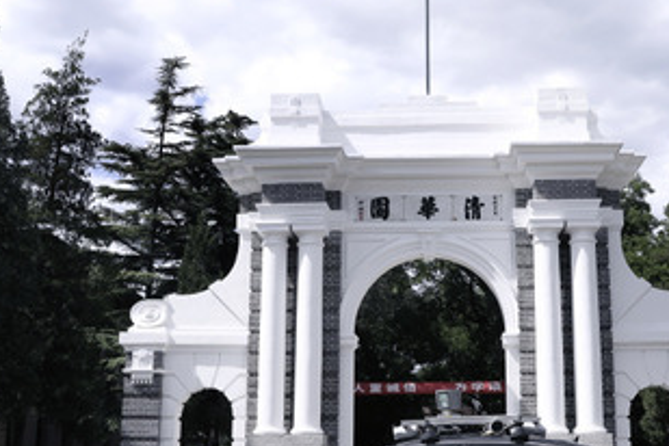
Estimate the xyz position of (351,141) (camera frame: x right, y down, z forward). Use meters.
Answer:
(0.42, -1.84, 21.41)

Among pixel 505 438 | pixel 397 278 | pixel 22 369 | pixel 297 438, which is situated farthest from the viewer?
pixel 397 278

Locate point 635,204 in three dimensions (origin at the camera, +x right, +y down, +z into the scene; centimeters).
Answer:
(1416, -87, 4285)

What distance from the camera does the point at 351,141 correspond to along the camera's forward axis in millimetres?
21408

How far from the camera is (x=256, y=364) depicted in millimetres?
20305

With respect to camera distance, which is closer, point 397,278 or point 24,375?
point 24,375

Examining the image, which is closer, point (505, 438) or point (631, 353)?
point (505, 438)

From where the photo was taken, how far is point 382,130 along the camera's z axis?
70.2 ft

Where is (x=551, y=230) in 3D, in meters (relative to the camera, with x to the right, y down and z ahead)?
(4.65, 0.16, 19.65)

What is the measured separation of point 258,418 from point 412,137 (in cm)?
717

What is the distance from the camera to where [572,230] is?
19692mm

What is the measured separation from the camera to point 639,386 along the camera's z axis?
19690 mm

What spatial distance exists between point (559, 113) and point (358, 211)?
16.3 feet

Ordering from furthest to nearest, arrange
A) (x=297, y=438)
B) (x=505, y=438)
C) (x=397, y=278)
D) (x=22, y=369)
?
(x=397, y=278) > (x=22, y=369) > (x=297, y=438) > (x=505, y=438)

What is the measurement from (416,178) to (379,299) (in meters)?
16.3

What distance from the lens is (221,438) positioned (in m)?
42.8

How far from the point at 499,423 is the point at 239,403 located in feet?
41.4

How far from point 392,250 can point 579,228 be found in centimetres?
409

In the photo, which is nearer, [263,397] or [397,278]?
[263,397]

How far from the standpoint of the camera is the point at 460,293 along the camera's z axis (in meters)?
38.4

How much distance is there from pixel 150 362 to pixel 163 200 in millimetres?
17368

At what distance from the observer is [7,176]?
28.4m

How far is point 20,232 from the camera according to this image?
2859cm
